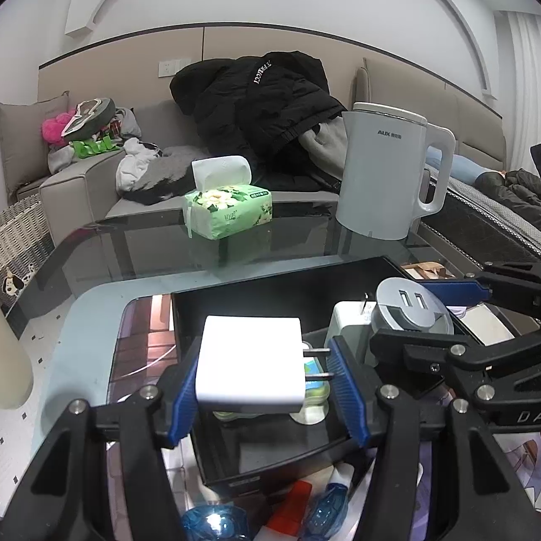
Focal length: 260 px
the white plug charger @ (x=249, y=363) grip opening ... 0.042 meters
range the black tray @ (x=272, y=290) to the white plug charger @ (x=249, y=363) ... 0.084 meters
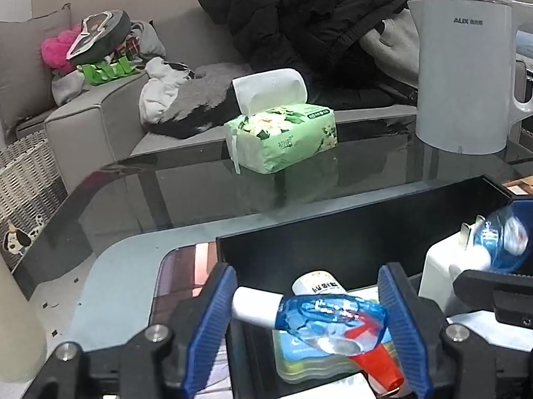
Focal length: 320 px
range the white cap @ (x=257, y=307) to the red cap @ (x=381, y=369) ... 0.065 meters
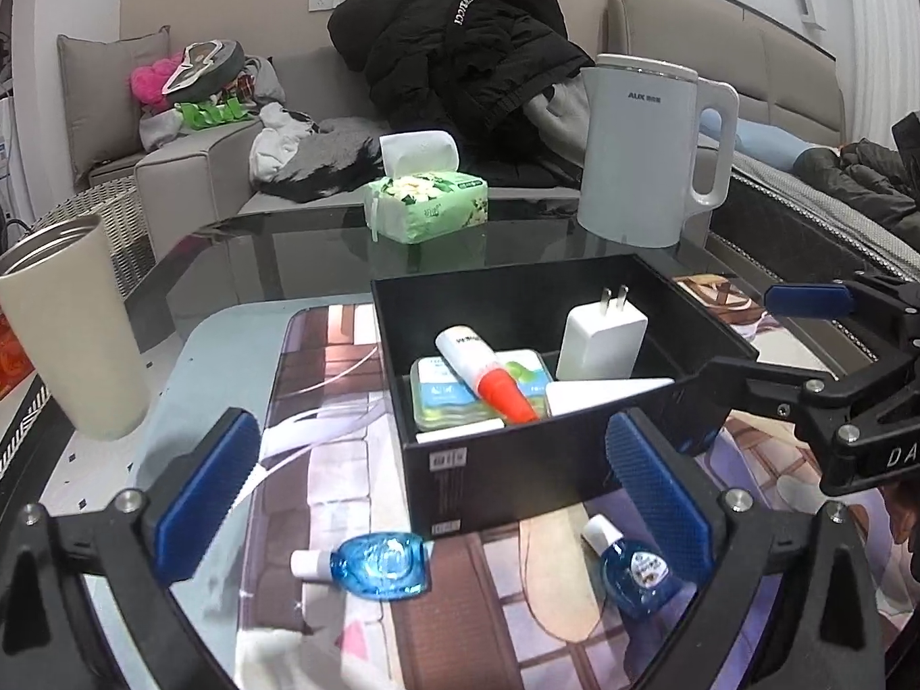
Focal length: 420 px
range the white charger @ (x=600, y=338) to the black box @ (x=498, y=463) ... 0.106 meters
